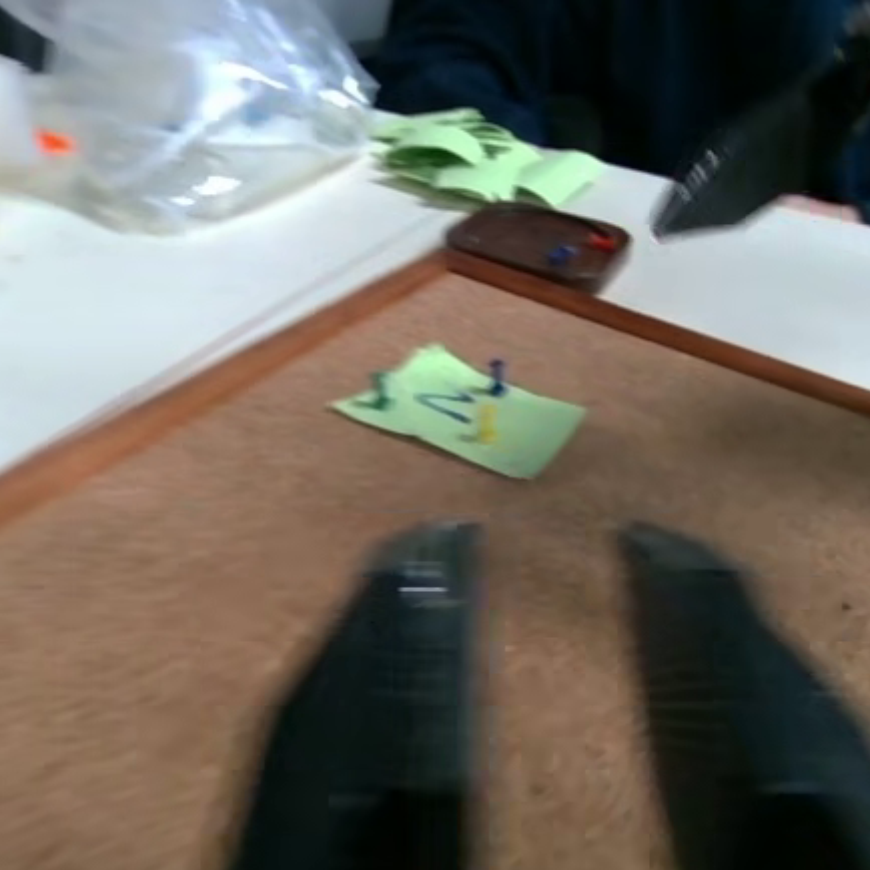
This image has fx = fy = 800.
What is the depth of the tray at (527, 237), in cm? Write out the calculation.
Actual size ≈ 9.3 cm
Opposite edges: (463, 218), (621, 266)
Size in the image = √((621 - 463)² + (266 - 218)²) = 165 px
Depth = focal length · actual size / size in the image = 800 · 9.3 / 165 = 45.1 cm
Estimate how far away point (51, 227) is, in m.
0.41
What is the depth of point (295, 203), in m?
0.47
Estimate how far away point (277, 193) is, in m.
0.46
